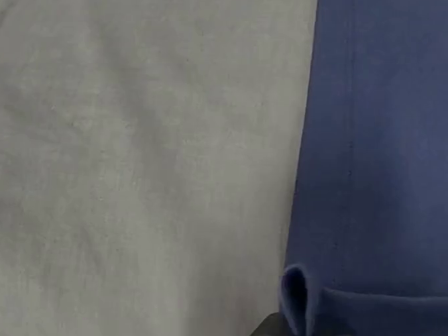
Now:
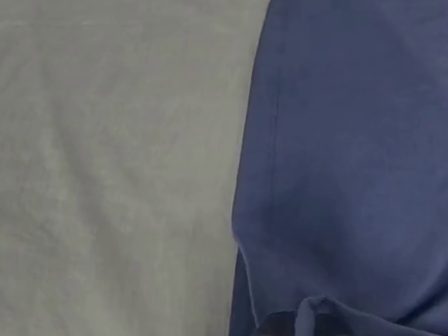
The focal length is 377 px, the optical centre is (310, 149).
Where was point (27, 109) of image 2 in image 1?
[61, 10]
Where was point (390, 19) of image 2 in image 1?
out of view
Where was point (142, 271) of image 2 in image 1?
[192, 168]
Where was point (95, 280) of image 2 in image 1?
[131, 180]
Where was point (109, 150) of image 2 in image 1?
[155, 40]
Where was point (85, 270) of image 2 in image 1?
[119, 169]
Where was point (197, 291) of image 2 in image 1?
[262, 192]
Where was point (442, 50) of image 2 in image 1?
out of view
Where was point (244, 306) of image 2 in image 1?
[324, 209]
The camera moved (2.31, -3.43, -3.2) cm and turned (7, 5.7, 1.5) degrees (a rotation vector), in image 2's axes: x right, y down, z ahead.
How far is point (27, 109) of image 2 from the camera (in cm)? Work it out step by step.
Same point in image 1: (61, 10)
Lens distortion: too large to triangulate
Estimated depth ≈ 23.6 cm
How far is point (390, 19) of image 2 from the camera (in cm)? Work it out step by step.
Same point in image 1: out of view, so can't triangulate
Estimated depth ≈ 32.4 cm
